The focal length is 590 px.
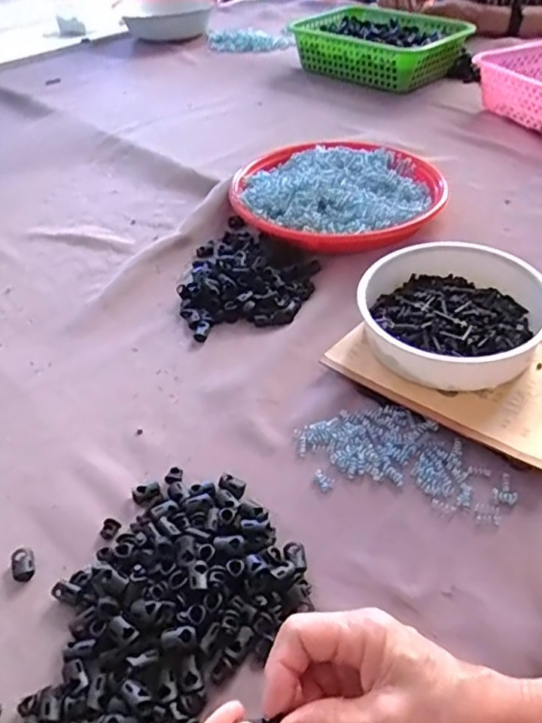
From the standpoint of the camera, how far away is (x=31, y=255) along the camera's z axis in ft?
2.290

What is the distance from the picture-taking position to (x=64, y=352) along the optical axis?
1.854ft

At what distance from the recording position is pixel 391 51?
37.22 inches

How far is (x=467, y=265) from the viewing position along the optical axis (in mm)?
568

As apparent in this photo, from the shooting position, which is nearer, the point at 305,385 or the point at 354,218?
the point at 305,385

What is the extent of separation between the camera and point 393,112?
953mm

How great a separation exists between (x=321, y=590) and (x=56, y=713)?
167mm

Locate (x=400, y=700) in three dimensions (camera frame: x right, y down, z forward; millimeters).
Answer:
(58, 151, 262)

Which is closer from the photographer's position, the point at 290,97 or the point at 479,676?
the point at 479,676

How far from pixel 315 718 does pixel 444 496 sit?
0.197 metres

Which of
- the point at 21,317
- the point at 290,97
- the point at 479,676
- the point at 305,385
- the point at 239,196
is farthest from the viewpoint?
the point at 290,97

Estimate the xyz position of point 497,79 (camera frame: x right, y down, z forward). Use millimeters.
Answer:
(335, -417, 862)

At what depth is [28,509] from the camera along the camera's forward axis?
17.09 inches

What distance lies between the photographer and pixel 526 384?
1.629 ft

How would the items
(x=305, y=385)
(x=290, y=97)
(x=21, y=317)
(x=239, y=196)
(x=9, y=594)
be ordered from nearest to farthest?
(x=9, y=594) → (x=305, y=385) → (x=21, y=317) → (x=239, y=196) → (x=290, y=97)

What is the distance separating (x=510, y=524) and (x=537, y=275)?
0.236m

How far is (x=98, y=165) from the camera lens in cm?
86.1

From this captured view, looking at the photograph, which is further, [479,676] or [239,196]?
[239,196]

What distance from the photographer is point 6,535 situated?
42.0cm

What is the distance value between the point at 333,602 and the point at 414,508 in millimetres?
93

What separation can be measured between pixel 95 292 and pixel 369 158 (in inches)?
15.14

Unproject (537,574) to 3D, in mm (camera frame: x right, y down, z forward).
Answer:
(174, 139, 381)

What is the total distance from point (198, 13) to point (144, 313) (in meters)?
0.993
